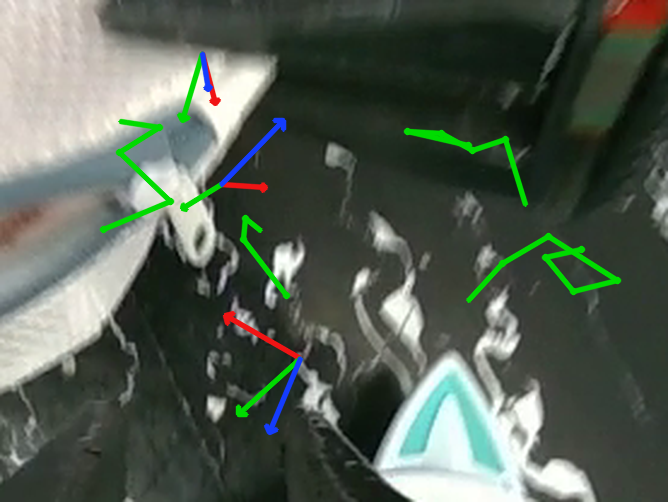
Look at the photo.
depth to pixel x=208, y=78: 169 millimetres
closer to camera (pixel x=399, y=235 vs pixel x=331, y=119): Pixel x=331, y=119
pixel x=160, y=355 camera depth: 289 millimetres
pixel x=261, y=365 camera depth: 305 millimetres
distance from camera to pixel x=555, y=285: 376 millimetres
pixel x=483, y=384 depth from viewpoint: 347 millimetres
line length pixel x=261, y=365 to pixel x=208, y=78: 153 millimetres
